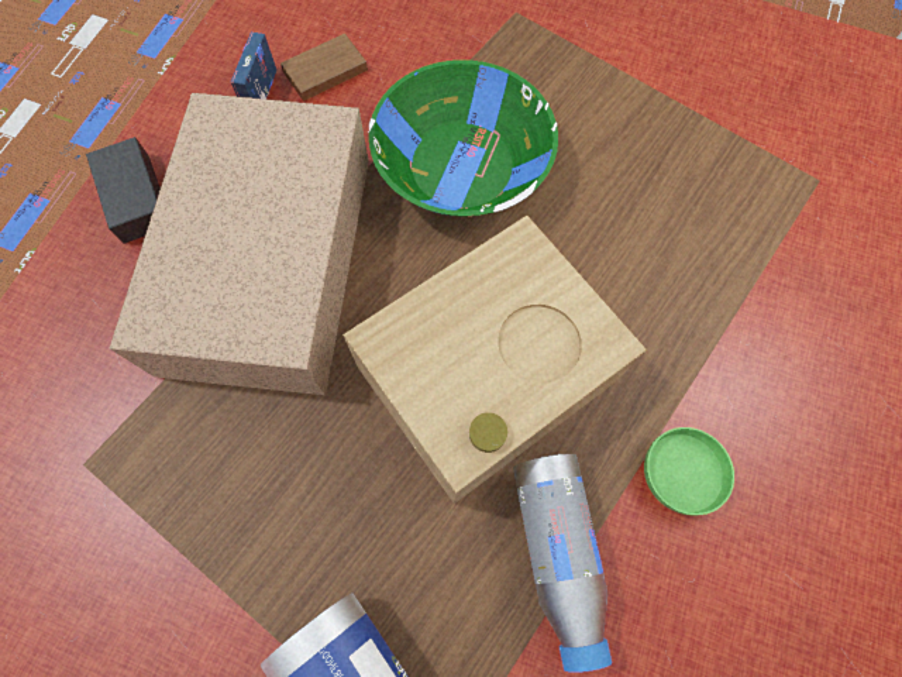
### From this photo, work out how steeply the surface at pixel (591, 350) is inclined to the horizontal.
0 deg

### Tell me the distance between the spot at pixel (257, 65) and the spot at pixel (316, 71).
0.053 meters

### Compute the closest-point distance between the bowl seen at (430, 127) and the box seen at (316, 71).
0.071 meters

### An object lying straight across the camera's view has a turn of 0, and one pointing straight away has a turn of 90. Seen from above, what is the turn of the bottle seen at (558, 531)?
81 deg

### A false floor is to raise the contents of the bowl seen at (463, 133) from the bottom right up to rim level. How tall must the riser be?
0.040 meters

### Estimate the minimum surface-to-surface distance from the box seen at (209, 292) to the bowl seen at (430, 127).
0.006 meters

